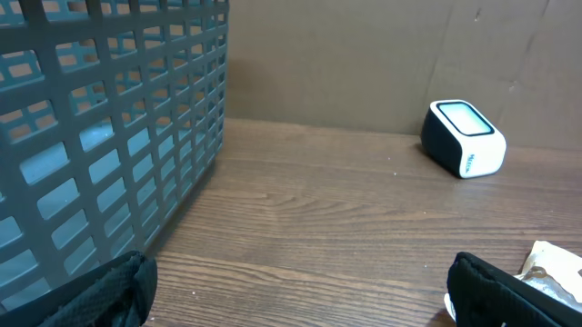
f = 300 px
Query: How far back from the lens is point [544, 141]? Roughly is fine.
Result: 0.57 meters
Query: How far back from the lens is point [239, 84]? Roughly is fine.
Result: 0.61 meters
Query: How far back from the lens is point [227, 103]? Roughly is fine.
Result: 0.63 meters
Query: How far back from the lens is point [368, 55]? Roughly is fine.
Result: 0.54 meters
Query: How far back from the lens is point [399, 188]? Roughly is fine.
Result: 0.44 meters
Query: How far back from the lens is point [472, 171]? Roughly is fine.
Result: 0.46 meters
